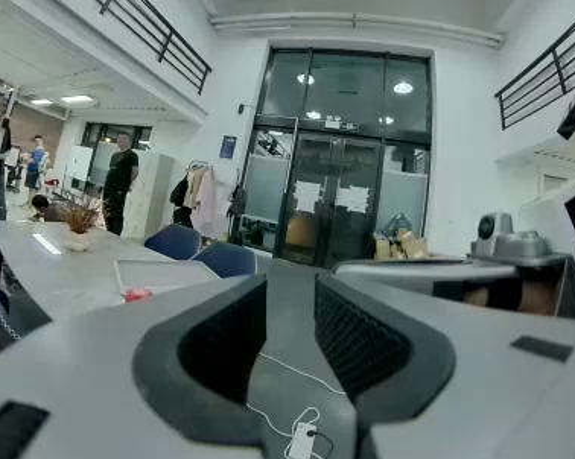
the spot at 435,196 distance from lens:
345.8 cm.
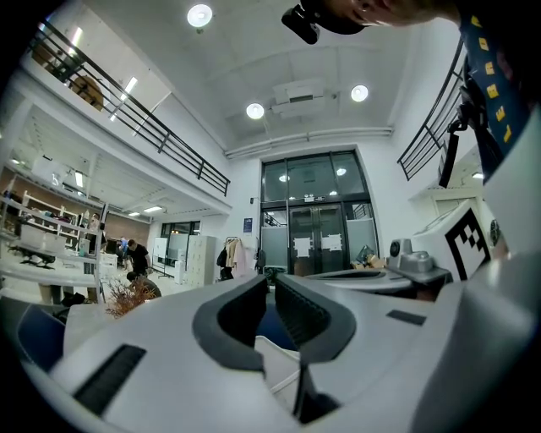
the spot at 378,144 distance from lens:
329.1 cm.
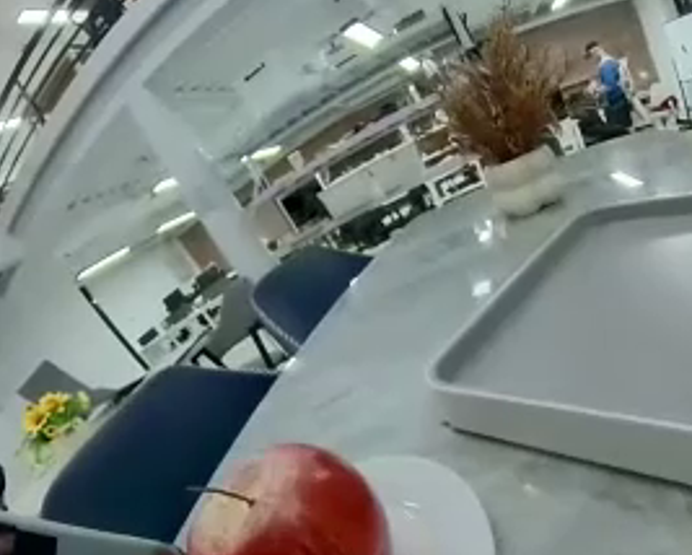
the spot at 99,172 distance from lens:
437.1 cm.
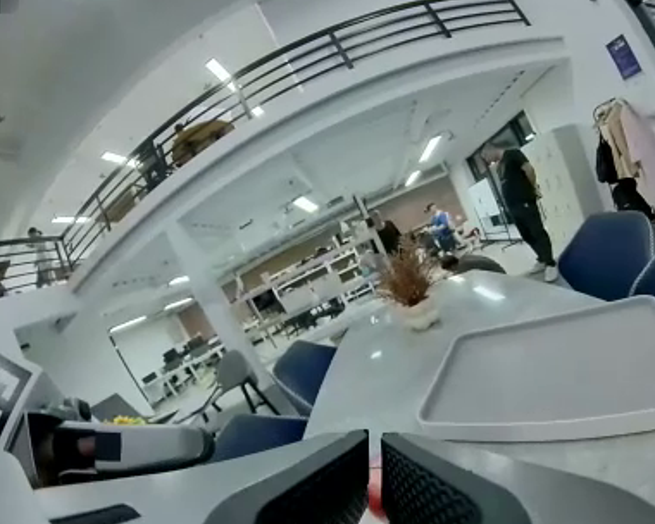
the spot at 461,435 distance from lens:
25.8 cm.
